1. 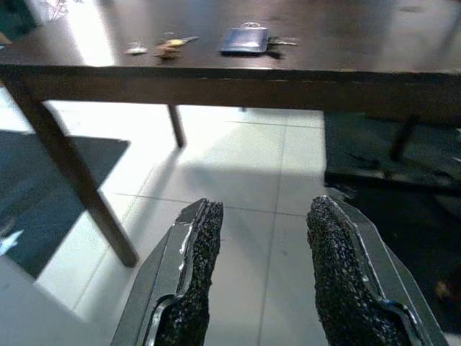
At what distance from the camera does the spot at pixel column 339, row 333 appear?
74 millimeters
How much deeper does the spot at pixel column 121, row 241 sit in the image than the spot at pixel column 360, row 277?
821 millimeters
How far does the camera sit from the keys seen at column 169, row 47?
509 millimeters
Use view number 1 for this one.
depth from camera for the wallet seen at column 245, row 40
495 millimeters
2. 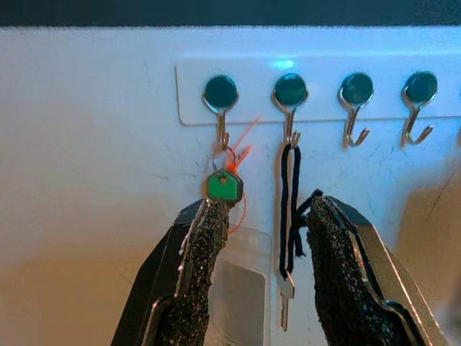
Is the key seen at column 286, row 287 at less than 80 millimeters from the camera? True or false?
False
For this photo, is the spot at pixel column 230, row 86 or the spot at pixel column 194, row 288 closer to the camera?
The spot at pixel column 194, row 288
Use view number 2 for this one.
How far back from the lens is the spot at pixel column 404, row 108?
144 millimeters
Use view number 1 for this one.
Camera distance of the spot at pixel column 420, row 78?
401 millimeters
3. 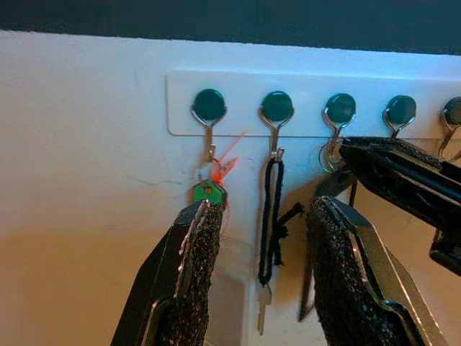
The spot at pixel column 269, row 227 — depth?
159 millimeters
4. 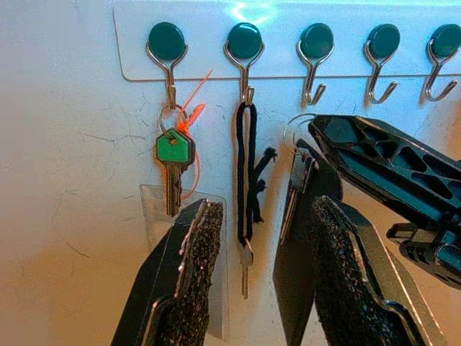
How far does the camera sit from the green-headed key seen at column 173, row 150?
130 millimeters
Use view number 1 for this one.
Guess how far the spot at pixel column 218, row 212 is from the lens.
108 millimeters
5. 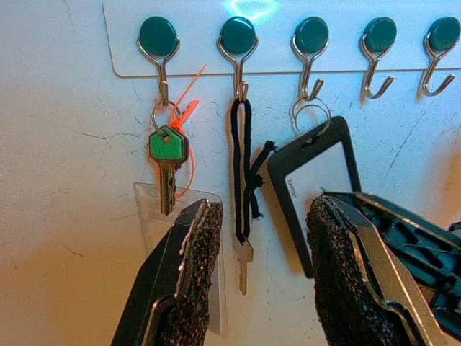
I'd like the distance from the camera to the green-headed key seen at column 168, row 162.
129 millimeters
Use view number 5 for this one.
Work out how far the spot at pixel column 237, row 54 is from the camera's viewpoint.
125 millimeters
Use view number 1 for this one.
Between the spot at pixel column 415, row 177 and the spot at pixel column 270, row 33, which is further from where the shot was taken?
The spot at pixel column 415, row 177
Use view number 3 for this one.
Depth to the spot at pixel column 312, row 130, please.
148 millimeters
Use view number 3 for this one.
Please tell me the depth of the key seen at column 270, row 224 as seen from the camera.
158 millimeters
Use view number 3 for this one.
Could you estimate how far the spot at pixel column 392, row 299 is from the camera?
63 millimeters
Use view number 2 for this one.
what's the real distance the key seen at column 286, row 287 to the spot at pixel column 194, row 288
98 millimeters
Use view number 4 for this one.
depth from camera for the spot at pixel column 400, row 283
64 millimeters
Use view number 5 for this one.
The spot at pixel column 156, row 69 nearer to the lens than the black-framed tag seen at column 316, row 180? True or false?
True
